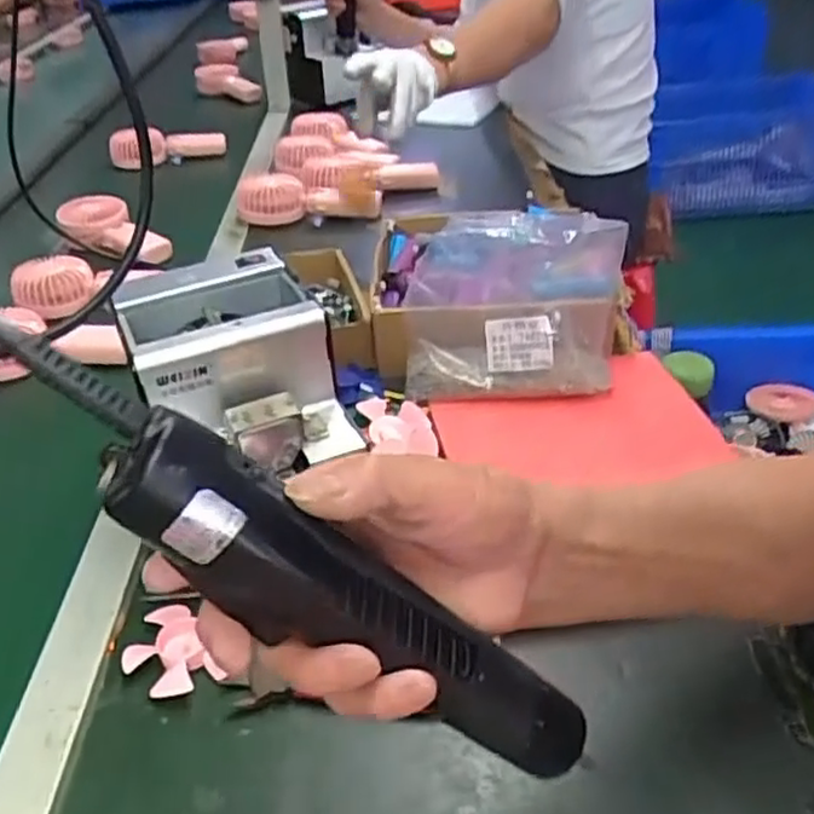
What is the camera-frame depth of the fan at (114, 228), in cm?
99.5
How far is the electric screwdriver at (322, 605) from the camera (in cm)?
27.7
